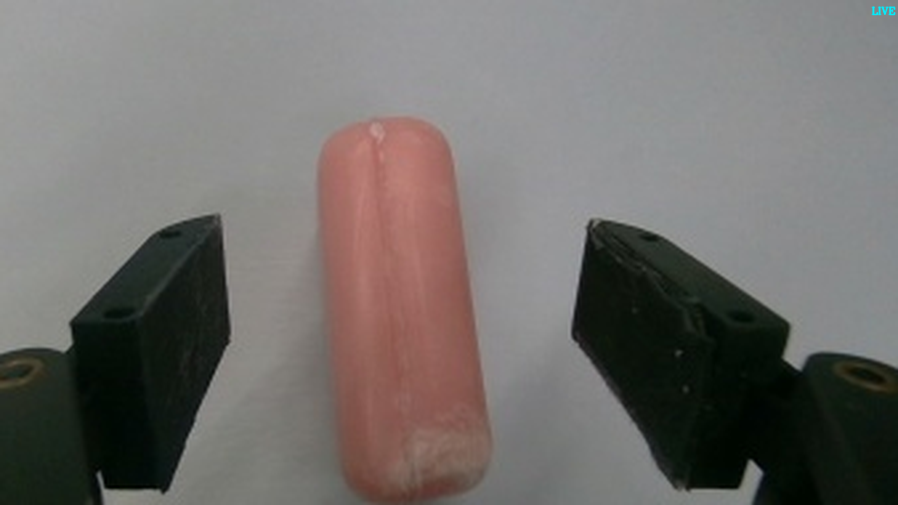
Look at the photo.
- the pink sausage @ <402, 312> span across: 2.8 centimetres.
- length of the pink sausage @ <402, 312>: 7.6 centimetres.
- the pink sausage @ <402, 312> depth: 11.0 centimetres.
